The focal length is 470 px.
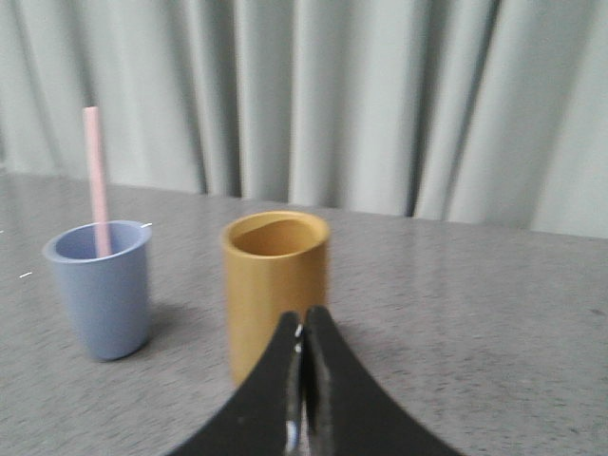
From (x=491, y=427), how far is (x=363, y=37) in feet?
1.63

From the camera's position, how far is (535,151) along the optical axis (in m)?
0.63

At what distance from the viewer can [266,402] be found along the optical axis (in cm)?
7.4

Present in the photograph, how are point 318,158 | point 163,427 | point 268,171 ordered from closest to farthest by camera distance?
1. point 163,427
2. point 318,158
3. point 268,171

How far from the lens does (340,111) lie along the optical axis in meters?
0.70

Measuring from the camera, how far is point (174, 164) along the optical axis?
0.79 meters

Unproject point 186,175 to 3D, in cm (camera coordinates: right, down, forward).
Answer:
(-19.5, -7.1, 79.9)

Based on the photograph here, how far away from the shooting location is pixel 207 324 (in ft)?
1.49

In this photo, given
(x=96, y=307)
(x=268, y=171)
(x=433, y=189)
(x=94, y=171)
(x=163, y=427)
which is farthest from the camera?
(x=268, y=171)

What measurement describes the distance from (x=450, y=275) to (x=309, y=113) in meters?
0.31

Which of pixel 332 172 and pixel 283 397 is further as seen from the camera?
pixel 332 172

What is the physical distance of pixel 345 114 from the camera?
69.9 cm

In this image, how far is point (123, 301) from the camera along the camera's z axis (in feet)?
1.26

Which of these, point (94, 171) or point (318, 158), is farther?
point (318, 158)

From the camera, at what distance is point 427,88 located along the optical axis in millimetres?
644

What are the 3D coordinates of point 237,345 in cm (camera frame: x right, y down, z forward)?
(-4.7, 9.4, 34.3)

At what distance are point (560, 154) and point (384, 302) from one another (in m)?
0.34

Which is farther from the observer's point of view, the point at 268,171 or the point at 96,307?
the point at 268,171

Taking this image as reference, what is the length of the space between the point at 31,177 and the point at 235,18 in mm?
511

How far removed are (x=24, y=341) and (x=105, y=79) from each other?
50.7cm

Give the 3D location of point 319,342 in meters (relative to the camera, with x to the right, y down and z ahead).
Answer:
(0.004, 0.025, 0.094)

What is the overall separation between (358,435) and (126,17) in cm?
77.5

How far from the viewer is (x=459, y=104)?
61.2 centimetres
